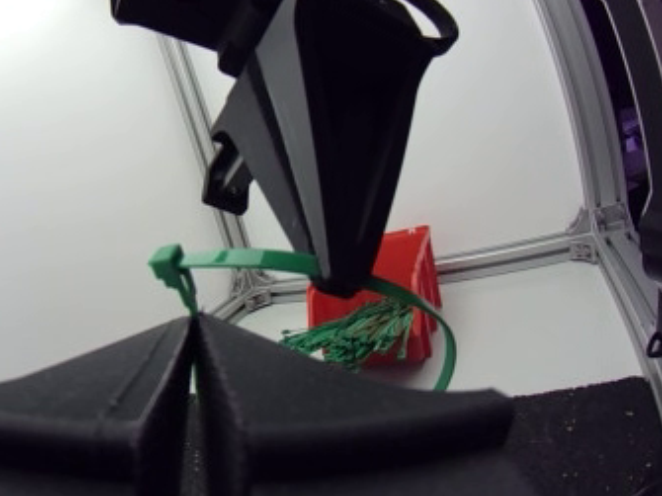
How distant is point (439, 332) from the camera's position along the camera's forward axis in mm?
622

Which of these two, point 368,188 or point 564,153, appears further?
point 564,153

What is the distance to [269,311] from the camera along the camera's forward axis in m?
0.88

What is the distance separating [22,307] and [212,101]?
1.838 ft

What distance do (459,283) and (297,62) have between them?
708 millimetres

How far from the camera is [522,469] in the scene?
32.0 cm

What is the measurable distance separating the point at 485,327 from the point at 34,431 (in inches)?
24.44

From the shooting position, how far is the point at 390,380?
54.0 cm

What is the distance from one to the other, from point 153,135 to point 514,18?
0.69 m

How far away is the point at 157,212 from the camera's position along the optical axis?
76.7 cm

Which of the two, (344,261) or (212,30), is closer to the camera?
(344,261)

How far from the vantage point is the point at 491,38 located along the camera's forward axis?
65.4 cm

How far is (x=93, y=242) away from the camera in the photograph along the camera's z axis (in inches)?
24.78

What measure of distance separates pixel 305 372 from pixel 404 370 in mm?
515

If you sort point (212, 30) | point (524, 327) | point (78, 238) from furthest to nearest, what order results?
point (78, 238)
point (524, 327)
point (212, 30)

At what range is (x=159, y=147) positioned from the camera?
78.9 centimetres

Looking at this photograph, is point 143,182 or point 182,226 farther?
point 182,226

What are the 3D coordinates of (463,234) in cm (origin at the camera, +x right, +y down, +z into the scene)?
(24.0, -2.0, 78.2)

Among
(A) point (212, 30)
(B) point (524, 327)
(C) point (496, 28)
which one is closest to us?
(A) point (212, 30)

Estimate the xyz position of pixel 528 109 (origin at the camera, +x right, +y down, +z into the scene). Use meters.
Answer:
(0.343, -0.211, 0.674)

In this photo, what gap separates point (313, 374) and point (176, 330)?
1.59 inches

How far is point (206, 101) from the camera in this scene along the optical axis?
33.99 inches

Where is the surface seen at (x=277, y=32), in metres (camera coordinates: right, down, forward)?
(-0.012, -0.059, 0.114)
